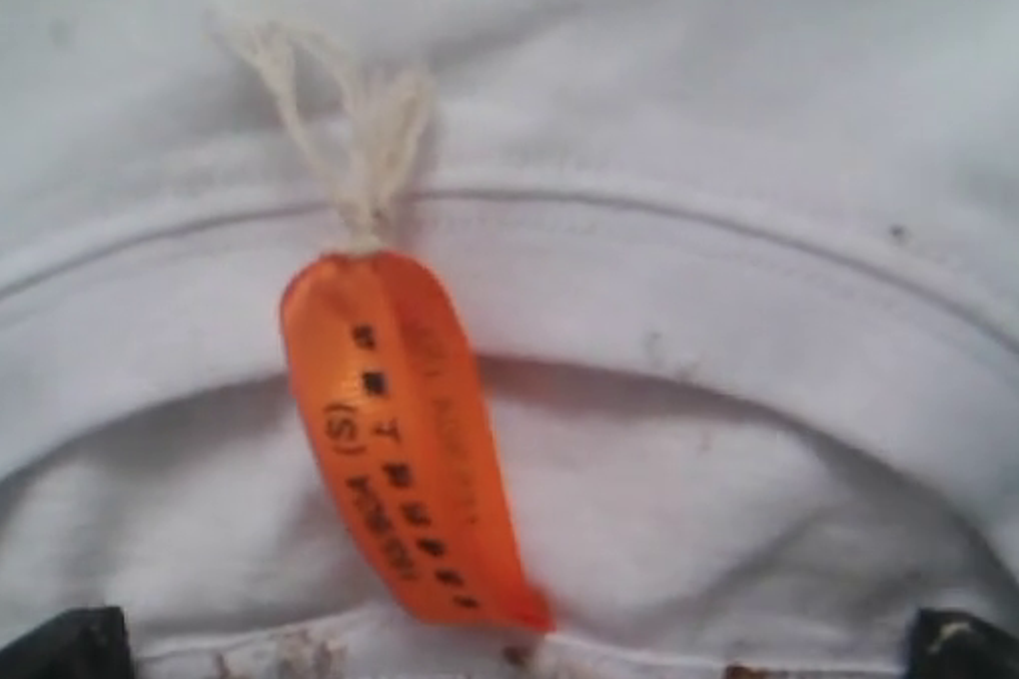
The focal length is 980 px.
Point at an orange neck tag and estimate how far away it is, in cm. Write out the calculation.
Location: (385, 383)
Endpoints: (314, 33), (447, 621)
Size in pixels = sqrt((447 - 314)^2 + (621 - 33)^2) = 603 px
True size: about 6.4 cm
Depth = focal length * true size / size in pixels = 980 * 6.4 / 603 = 10.4 cm
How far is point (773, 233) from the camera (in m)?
0.10
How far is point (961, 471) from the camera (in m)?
0.11
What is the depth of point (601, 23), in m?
0.10
